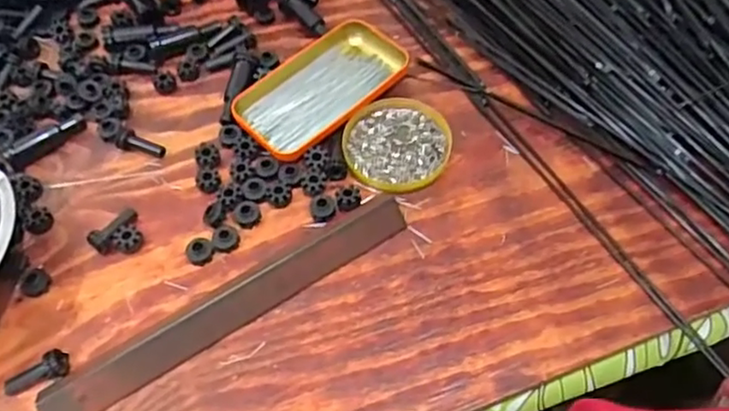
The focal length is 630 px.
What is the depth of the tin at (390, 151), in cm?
49.5
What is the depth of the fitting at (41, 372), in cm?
40.5
